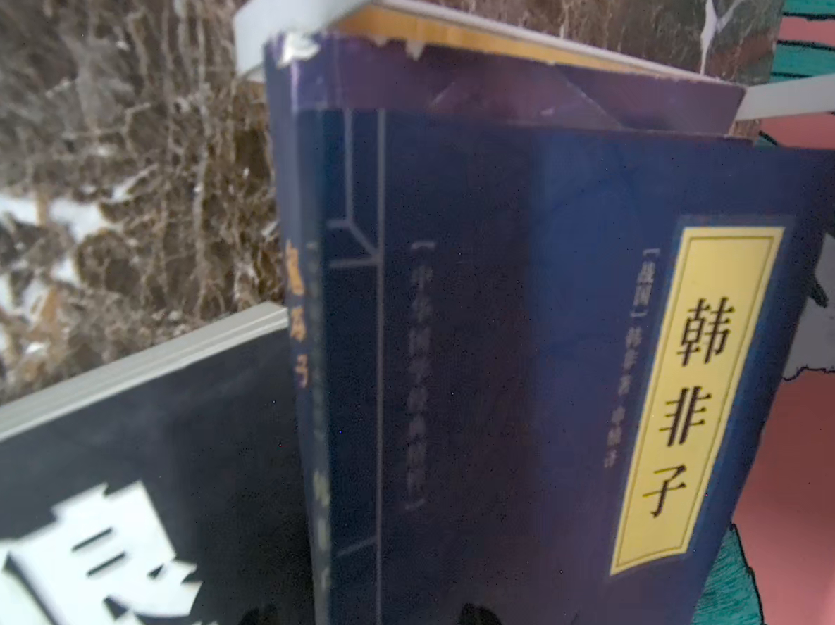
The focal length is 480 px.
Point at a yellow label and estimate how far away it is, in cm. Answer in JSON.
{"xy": [726, 257], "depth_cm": 11.0}
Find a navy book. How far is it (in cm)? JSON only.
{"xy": [585, 336], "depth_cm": 10.0}
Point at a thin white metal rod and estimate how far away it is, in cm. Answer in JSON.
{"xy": [782, 101], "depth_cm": 18.5}
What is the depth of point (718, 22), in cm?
23.8
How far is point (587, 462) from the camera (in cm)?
11.4
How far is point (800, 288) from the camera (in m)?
0.120
